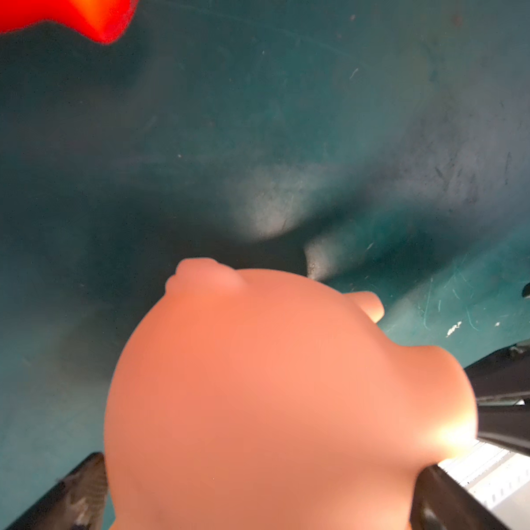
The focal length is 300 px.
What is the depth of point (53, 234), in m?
0.116
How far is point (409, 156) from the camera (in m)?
0.149
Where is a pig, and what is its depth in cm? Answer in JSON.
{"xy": [269, 390], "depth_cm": 7.9}
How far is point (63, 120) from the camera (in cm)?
10.5
